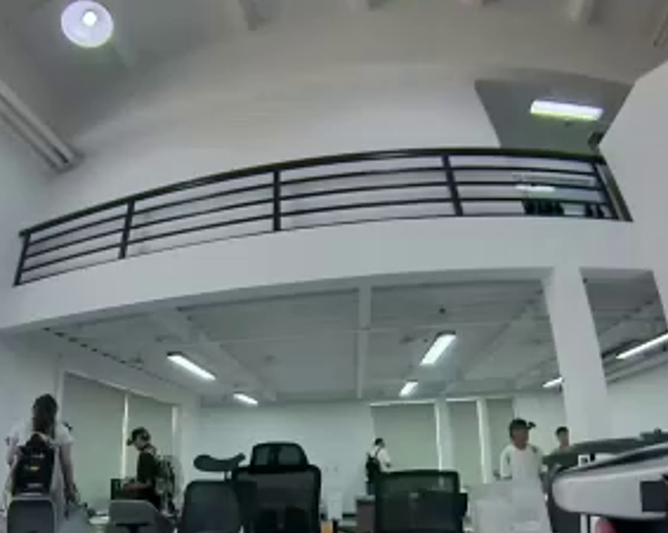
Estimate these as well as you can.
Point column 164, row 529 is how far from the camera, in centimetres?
154.2 cm
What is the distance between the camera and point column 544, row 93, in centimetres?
415.6 cm
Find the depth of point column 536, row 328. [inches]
178.8 in
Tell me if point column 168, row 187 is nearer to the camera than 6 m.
yes
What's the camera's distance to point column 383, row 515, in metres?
1.622 m
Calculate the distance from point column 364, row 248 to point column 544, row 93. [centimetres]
331.3 cm
